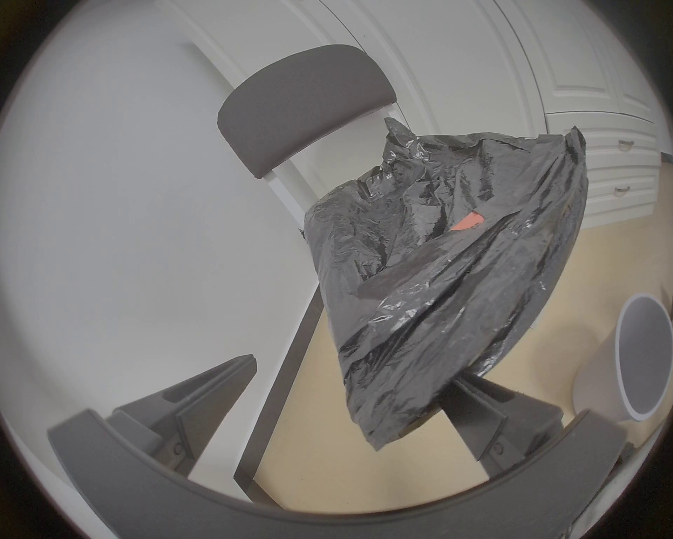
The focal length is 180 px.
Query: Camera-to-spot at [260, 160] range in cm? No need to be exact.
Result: 31 cm
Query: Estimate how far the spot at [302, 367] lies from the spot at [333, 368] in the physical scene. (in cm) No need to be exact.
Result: 17 cm
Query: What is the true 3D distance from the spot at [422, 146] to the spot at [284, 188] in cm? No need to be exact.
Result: 29 cm
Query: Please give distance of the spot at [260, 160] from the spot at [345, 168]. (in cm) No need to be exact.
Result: 33 cm
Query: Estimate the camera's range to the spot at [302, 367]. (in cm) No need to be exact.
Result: 71 cm
